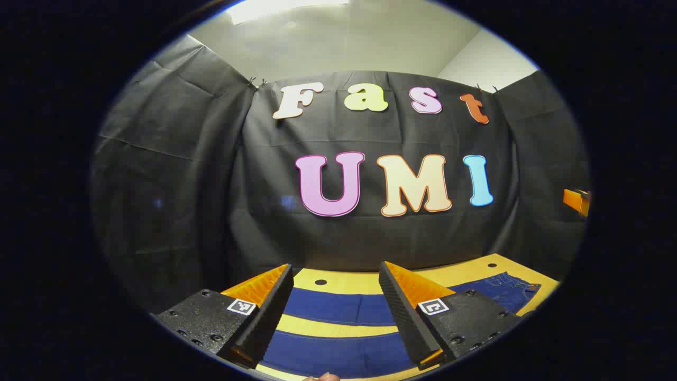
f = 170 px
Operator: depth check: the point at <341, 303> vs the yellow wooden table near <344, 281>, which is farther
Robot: The yellow wooden table near <344, 281>, it's more distant.
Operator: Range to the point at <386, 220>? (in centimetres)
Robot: Maybe 63.6 centimetres.
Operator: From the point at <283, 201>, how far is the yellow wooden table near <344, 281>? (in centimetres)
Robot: I get 45.5 centimetres.
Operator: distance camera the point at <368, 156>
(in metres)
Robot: I'd say 0.656 metres.
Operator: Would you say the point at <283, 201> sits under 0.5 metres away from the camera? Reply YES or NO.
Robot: NO.
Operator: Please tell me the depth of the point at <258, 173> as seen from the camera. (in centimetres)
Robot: Approximately 71.3 centimetres.
